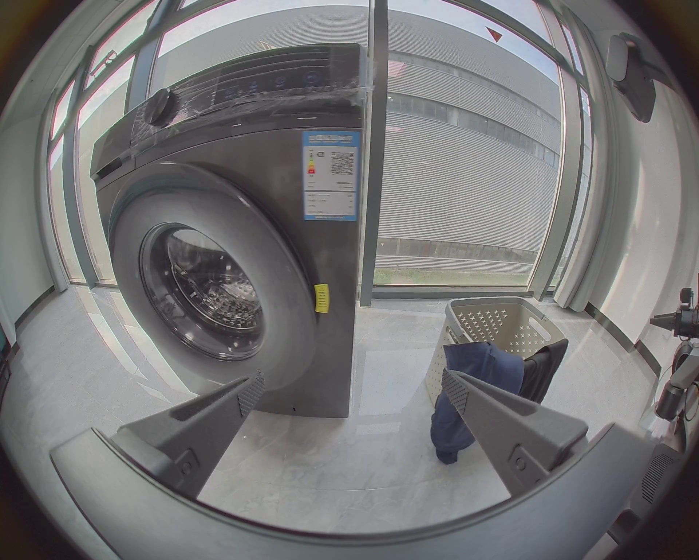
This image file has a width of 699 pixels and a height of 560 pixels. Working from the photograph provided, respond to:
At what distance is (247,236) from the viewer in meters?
0.212

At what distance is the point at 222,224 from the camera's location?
0.208 m

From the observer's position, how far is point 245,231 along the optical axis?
20.8cm

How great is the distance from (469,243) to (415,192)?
1.664 ft

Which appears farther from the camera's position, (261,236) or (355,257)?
(355,257)

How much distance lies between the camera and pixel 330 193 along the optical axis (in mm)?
222

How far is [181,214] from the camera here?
20.7cm

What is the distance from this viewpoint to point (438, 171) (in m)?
0.901

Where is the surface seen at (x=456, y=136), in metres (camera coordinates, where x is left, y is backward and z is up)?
(-0.588, -0.800, 0.786)

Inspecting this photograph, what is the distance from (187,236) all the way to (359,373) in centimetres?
70.0

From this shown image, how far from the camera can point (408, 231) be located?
3.492ft

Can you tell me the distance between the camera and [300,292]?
23.9cm

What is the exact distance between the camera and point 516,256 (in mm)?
1159

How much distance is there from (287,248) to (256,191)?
8.9 cm

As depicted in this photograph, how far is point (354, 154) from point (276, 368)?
0.369 m

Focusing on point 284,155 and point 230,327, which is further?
point 230,327

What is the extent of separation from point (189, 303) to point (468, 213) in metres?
1.384

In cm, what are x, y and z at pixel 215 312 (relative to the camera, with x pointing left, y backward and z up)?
(34.6, -42.6, -8.4)

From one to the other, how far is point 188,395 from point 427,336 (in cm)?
108.0

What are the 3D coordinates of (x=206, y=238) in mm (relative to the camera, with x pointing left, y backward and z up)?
(231, -261, 67)

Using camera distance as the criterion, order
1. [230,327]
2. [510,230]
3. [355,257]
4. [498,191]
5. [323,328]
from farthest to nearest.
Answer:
[510,230] → [498,191] → [230,327] → [323,328] → [355,257]

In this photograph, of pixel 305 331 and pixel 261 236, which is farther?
pixel 305 331

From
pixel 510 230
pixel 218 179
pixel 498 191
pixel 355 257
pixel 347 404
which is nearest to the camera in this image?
pixel 218 179
